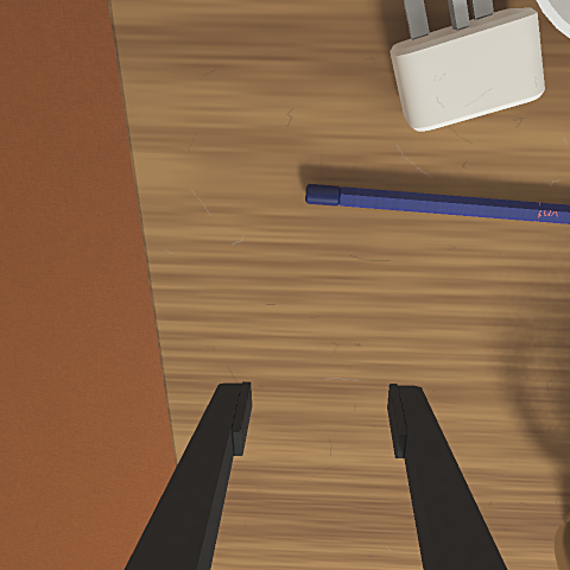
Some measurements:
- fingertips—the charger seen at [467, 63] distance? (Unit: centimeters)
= 11.1
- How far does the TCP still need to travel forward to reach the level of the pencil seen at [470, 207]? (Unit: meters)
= 0.097
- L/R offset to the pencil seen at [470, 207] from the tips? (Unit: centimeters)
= right by 6.0
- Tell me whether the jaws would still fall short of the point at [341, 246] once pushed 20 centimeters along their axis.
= no
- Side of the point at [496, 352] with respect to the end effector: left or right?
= right
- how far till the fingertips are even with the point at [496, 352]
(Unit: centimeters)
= 10.5
